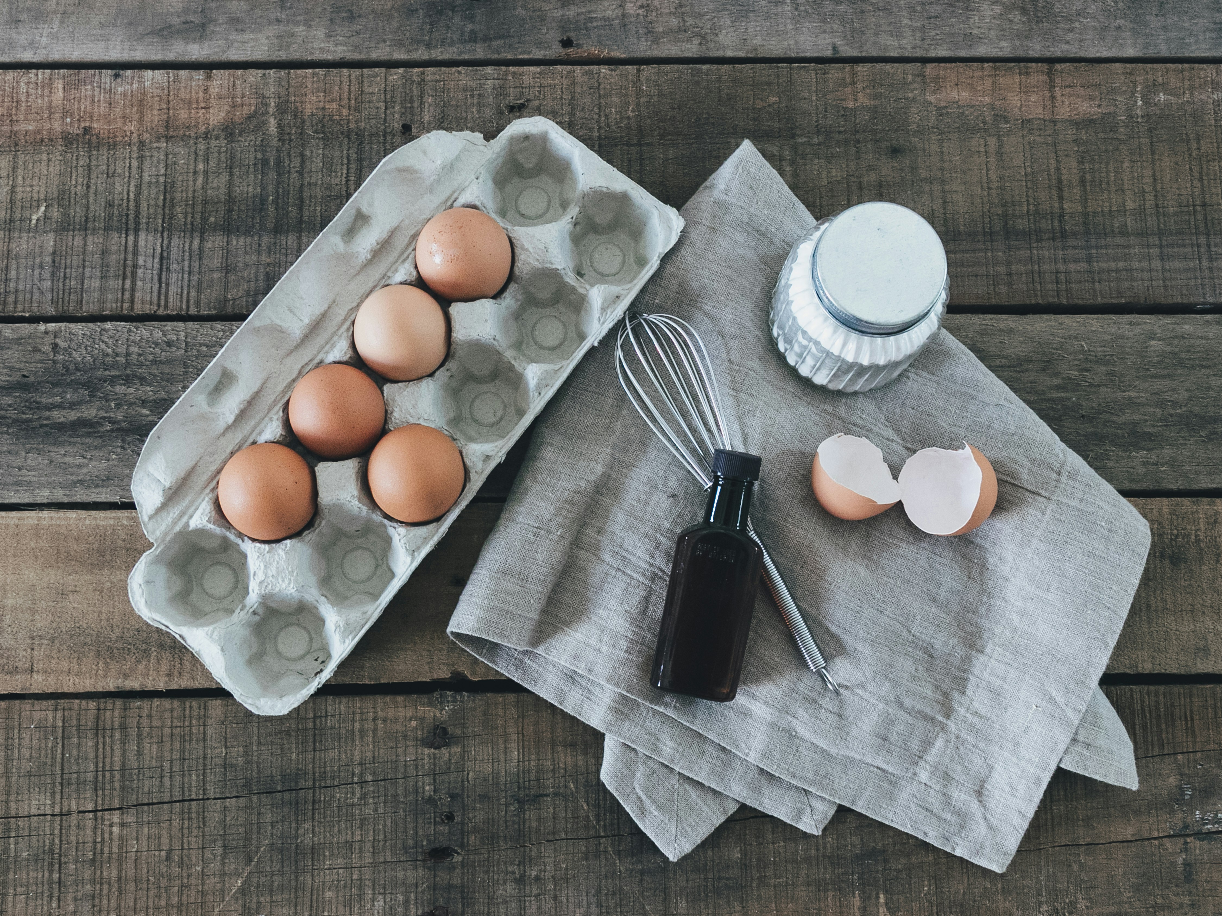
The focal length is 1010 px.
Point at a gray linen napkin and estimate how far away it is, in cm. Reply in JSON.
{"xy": [865, 588], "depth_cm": 48.5}
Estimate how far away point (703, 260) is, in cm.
49.7
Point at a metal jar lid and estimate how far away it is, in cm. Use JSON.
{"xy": [879, 268], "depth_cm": 43.9}
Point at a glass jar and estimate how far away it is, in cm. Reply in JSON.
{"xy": [860, 296], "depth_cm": 43.9}
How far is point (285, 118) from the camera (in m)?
0.54
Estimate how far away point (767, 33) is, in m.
0.55
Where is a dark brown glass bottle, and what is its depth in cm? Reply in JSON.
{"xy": [712, 589], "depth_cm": 45.8}
